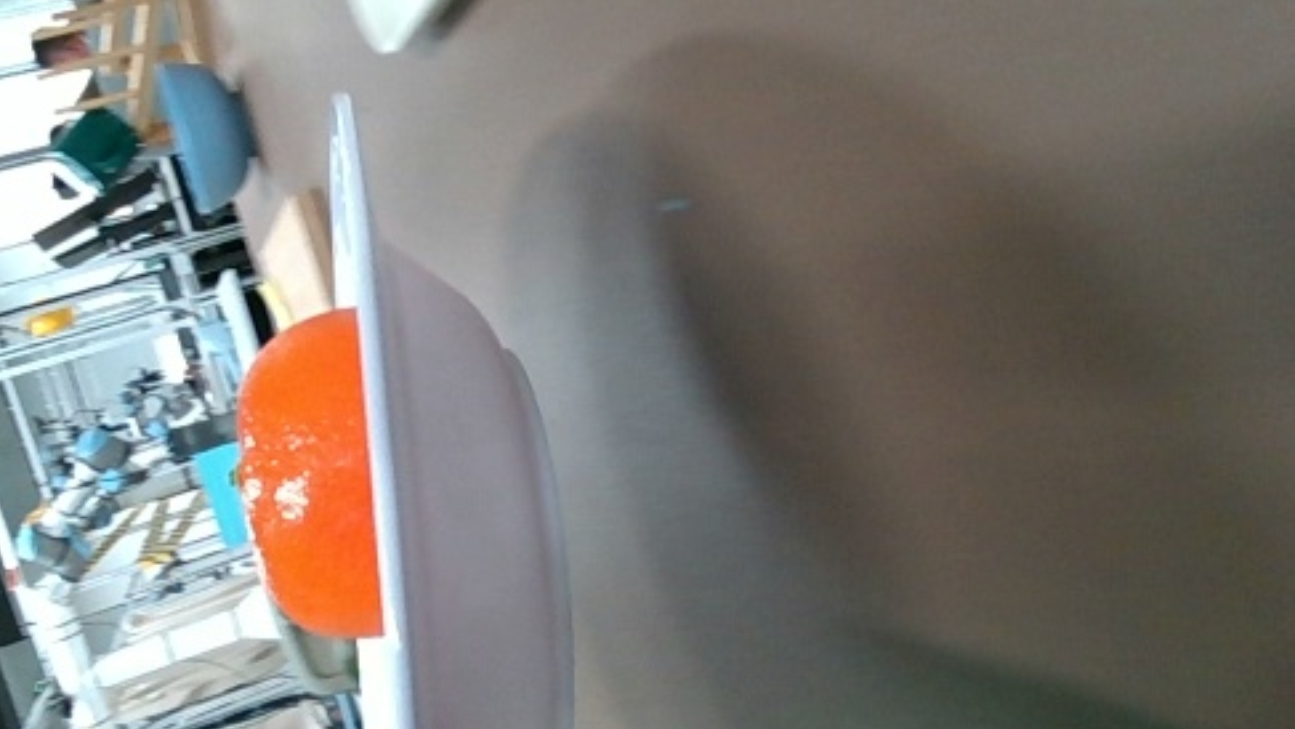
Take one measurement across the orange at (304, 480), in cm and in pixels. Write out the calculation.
Physical span ≈ 6.6 cm
Opposite edges: (291, 327), (318, 634)
Span in pixels = √((318 − 291)² + (634 − 327)²) = 308 px
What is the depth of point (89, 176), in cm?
102.6
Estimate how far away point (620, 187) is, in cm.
24.8
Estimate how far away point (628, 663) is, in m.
0.351
